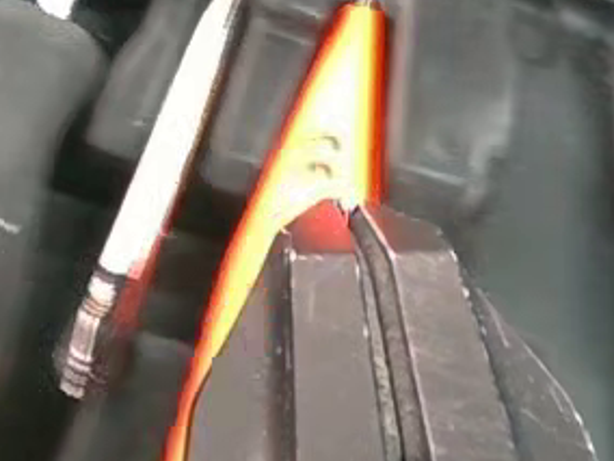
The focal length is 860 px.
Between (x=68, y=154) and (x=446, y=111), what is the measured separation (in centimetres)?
5.2

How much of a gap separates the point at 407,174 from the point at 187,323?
0.115ft

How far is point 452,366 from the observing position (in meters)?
0.066

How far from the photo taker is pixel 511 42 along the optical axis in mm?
131

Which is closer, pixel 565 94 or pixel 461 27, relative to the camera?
pixel 461 27

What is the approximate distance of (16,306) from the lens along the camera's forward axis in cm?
9.2

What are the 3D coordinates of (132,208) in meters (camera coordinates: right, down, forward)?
(-0.021, -0.003, 0.104)

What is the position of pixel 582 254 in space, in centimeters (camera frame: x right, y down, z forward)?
(4.4, 0.4, 13.9)

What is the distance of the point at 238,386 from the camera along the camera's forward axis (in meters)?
0.067

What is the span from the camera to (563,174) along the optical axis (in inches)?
5.72

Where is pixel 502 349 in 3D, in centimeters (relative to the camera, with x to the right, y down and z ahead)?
(1.6, 1.0, 7.1)

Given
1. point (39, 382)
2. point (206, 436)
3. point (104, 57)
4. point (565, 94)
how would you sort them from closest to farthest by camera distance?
point (206, 436) → point (39, 382) → point (104, 57) → point (565, 94)

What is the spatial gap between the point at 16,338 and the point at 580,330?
0.273 ft

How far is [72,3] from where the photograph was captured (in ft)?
0.377

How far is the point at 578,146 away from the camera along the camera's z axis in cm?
14.9

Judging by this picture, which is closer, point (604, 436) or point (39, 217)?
point (39, 217)

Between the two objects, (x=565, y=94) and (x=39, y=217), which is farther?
(x=565, y=94)

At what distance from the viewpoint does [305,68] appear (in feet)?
0.399

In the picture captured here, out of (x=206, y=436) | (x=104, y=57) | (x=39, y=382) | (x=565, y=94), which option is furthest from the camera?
(x=565, y=94)

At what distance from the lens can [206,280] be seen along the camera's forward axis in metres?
0.111

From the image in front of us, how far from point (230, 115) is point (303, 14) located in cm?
2.0

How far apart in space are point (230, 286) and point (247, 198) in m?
0.015

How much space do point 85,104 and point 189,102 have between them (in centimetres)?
1.4
